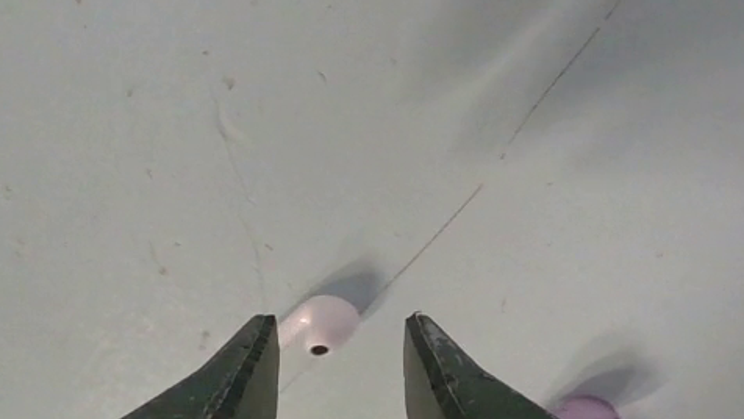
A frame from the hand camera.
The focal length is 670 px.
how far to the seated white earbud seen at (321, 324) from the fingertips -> The seated white earbud seen at (321, 324) is 53 millimetres away.
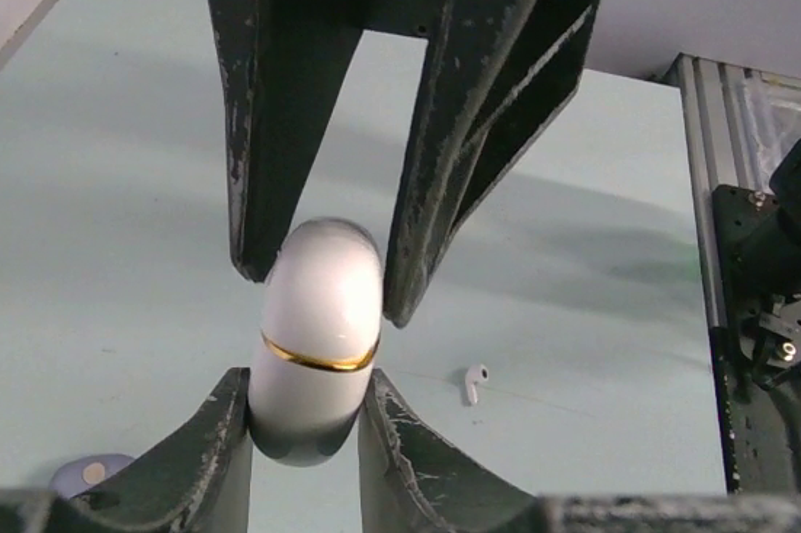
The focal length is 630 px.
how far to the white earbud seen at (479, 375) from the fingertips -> The white earbud seen at (479, 375) is 353 millimetres away.
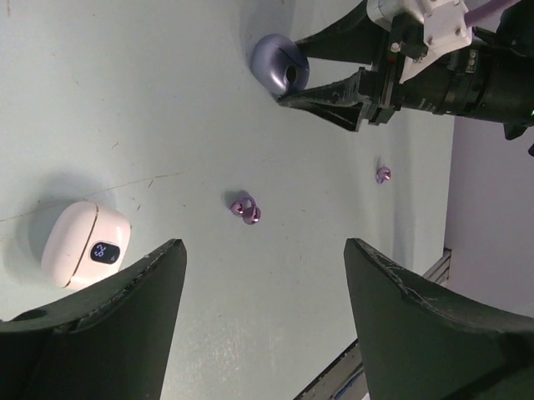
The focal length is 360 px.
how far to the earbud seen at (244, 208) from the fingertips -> The earbud seen at (244, 208) is 179 millimetres away.
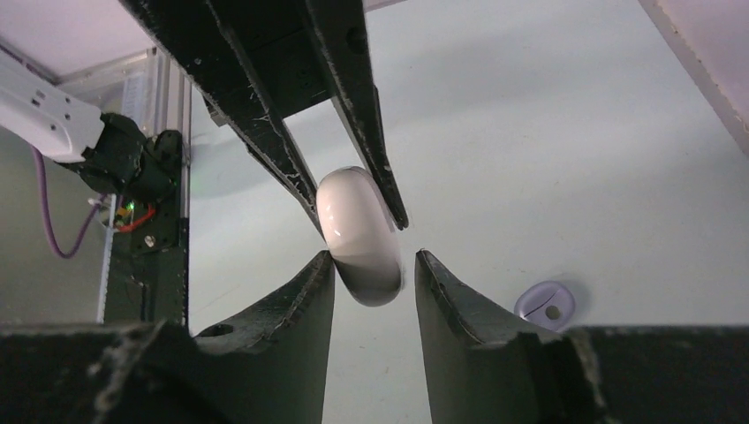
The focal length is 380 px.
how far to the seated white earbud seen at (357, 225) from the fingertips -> The seated white earbud seen at (357, 225) is 27 millimetres away.
